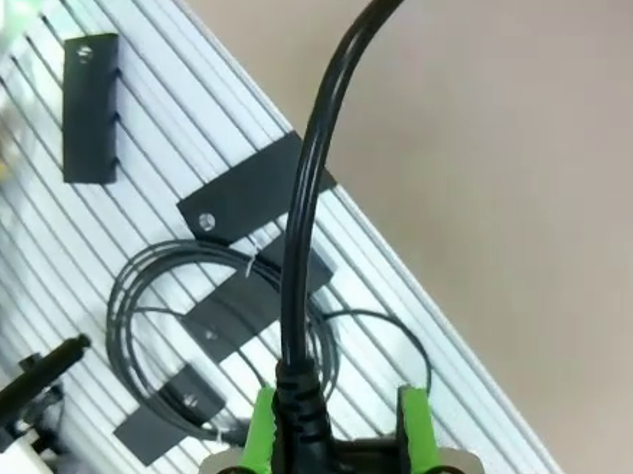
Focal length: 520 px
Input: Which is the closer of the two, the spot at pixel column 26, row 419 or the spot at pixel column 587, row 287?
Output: the spot at pixel column 587, row 287
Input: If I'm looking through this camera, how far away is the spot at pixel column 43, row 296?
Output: 55.5 cm
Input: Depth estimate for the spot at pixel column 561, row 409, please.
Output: 30.0 cm
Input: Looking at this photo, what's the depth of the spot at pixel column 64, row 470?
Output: 59.3 cm
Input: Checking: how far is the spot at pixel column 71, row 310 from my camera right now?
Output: 54.8 cm
